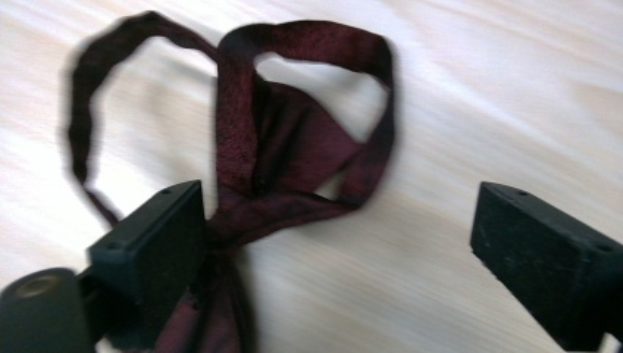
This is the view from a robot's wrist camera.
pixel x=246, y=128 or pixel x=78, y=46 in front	Pixel x=246, y=128
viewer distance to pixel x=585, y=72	0.127m
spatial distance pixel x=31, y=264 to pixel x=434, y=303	0.179m
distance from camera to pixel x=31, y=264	0.144m
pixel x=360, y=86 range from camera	0.132m
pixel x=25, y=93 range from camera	0.141m
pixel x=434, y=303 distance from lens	0.134m
